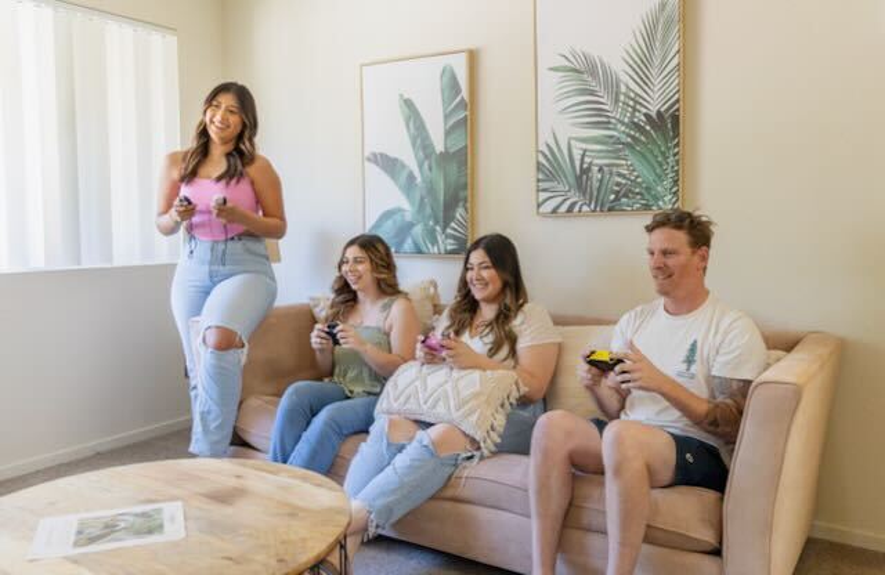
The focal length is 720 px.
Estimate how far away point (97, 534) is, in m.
1.439
